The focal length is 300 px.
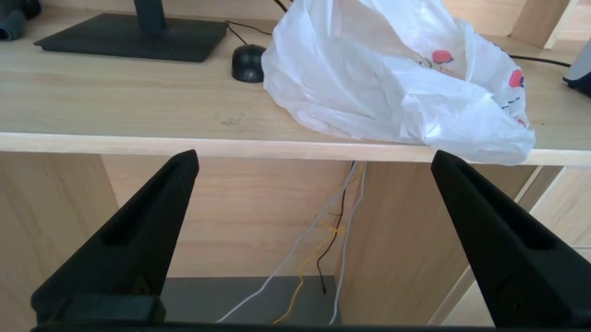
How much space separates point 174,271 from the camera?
104.9 centimetres

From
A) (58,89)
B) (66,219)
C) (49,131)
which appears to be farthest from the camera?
(66,219)

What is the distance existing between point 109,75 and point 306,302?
35.47 inches

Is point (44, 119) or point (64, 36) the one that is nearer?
point (44, 119)

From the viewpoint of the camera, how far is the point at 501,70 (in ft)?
1.11

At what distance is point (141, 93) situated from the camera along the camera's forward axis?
317mm

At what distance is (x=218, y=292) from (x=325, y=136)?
0.91m

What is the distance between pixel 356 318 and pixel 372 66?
0.81 meters

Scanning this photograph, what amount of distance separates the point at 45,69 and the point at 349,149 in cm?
35.7

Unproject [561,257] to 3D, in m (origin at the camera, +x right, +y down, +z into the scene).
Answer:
(0.069, 0.021, 0.076)

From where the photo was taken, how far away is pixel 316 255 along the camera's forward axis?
1009 mm

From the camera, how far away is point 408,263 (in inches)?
22.46

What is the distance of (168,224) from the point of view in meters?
0.10

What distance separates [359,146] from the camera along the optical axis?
26.6cm

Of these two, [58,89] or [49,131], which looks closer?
[49,131]

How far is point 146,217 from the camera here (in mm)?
89

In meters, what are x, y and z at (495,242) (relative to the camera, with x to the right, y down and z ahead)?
(0.060, 0.020, 0.088)

